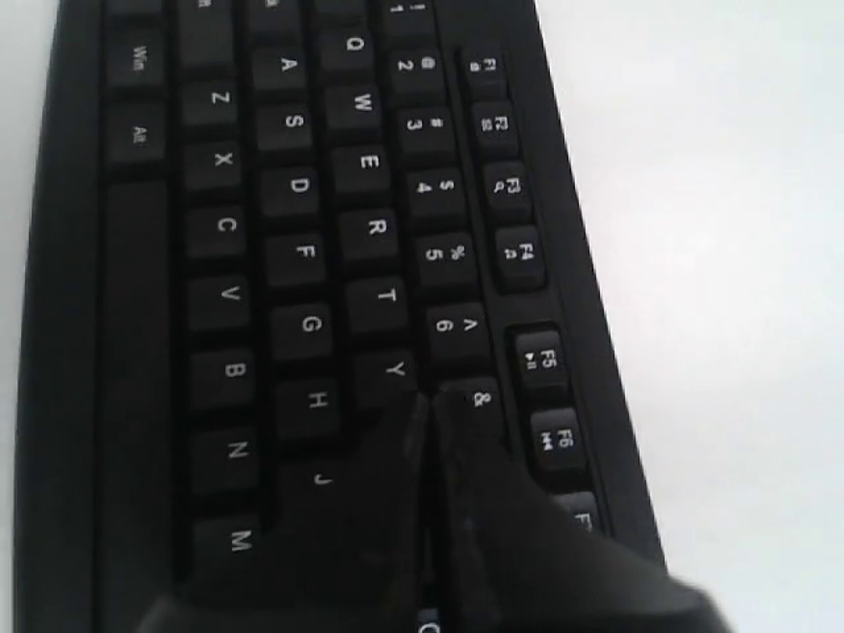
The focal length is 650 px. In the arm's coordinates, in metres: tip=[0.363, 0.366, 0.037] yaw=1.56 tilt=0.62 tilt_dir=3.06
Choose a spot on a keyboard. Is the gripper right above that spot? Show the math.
Keyboard: at (264, 236)
Spot straight below the gripper: (418, 472)
Error right in the image ≈ -0.040 m
Error up in the image ≈ 0.058 m
Image right, in the arm's axes = (cos(yaw), sin(yaw)) = (cos(1.56), sin(1.56)) = (0.011, 1.000)
Image up, in the arm's axes = (-sin(yaw), cos(yaw)) = (-1.000, 0.011)
Move = error right · image right + error up · image up = -0.040 · (0.011, 1.000) + 0.058 · (-1.000, 0.011) = (-0.058, -0.039) m
Goal = tip + move = (0.363, 0.366) + (-0.058, -0.039) = (0.305, 0.327) m
Distance to move = √((-0.058)² + (-0.039)²) = 0.070 m
Lined up (within 0.02 m)? 0.070 ≥ 0.02, so no
